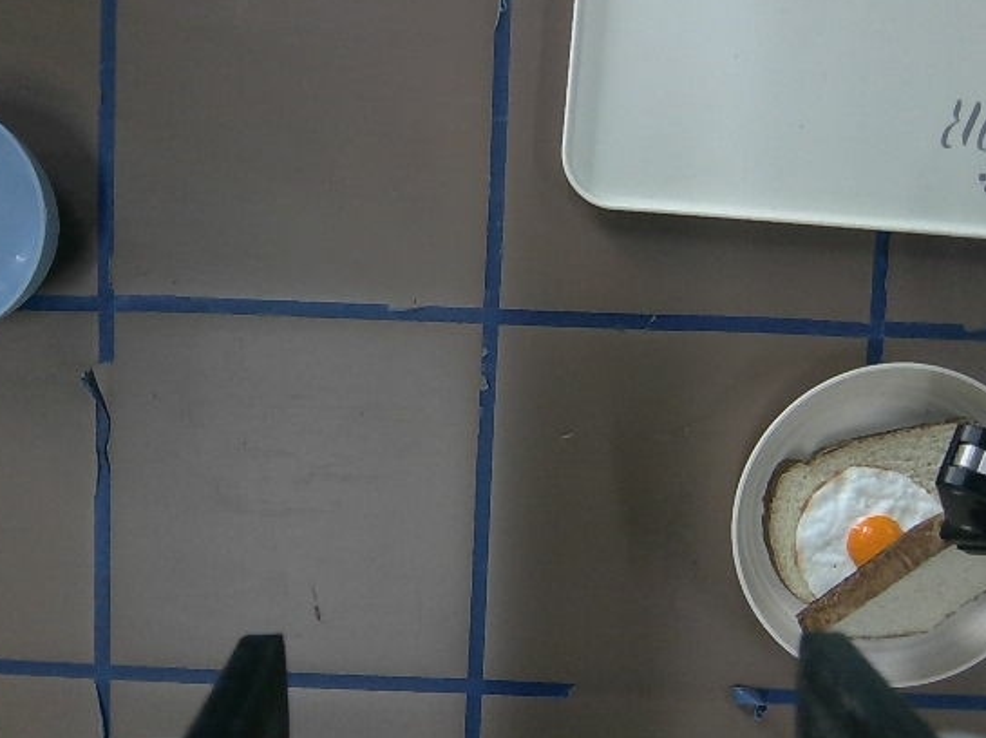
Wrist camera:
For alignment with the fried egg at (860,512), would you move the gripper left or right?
right
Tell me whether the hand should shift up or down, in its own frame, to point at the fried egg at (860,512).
down
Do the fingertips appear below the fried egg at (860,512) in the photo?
yes
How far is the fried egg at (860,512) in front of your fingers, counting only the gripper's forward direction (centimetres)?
33.7 centimetres
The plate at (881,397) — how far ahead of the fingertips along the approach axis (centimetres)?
35.3 centimetres
